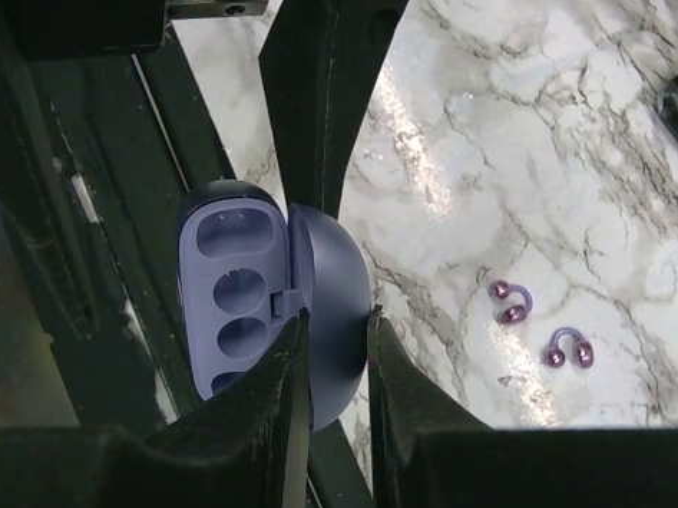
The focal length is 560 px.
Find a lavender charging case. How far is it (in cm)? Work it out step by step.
Pixel: (252, 266)
Opposite edges: (181, 305), (370, 305)
Size in pixels = 370 − 181 = 189 px
Real size ≈ 4.7 cm
Depth = focal length × real size / size in pixels = 560 × 4.7 / 189 = 13.9 cm
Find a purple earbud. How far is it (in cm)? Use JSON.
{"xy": [584, 355], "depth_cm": 35.1}
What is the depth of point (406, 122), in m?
0.38
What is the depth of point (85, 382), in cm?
37.2
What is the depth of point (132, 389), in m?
0.37
